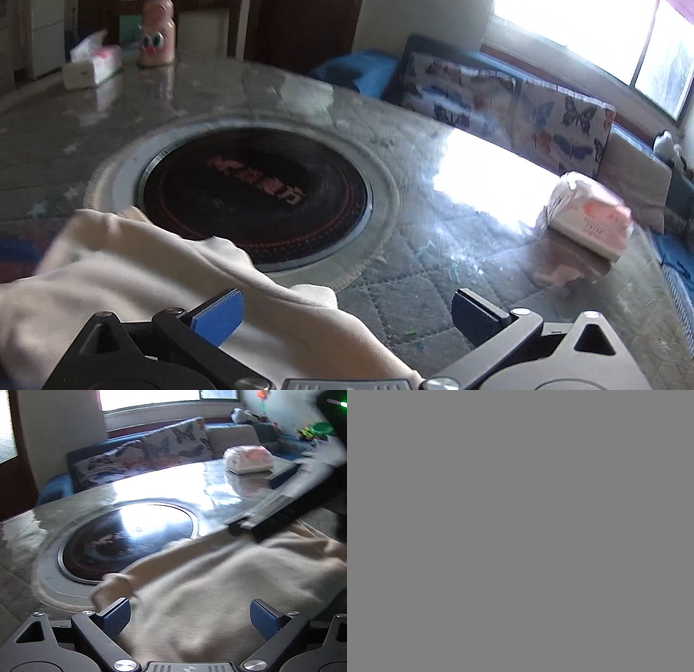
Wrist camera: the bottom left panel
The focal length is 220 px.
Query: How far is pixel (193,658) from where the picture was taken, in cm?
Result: about 13.4 cm
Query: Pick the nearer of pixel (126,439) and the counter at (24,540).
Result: the counter at (24,540)
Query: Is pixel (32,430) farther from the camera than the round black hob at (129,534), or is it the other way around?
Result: pixel (32,430)
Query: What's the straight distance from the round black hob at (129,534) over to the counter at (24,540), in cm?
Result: about 24.9 cm
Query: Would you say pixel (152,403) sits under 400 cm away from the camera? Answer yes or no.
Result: yes
